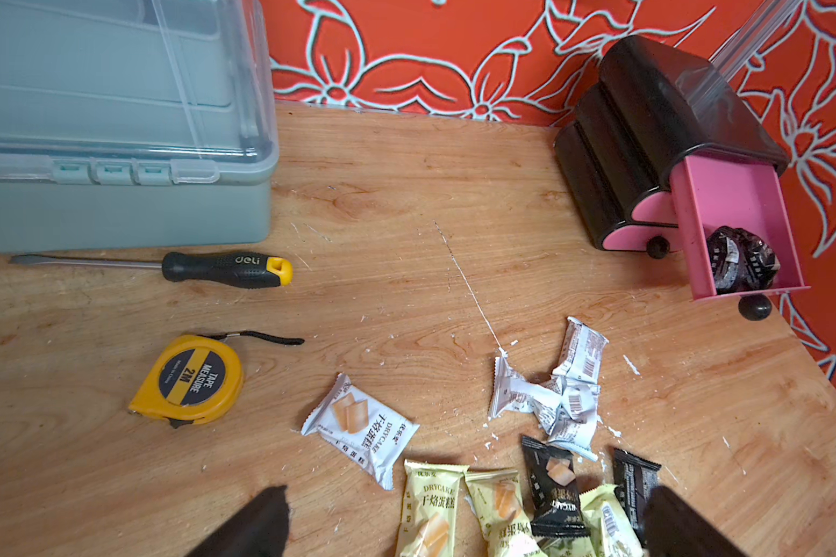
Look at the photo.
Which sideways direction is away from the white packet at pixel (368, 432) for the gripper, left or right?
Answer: right
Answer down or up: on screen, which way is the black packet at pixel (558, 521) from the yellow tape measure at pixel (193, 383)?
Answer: down
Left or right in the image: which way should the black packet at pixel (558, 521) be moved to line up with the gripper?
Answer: left
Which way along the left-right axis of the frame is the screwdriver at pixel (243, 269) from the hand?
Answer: left
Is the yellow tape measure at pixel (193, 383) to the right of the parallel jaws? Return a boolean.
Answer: false
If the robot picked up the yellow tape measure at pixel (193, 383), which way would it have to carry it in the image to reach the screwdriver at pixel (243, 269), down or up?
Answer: up
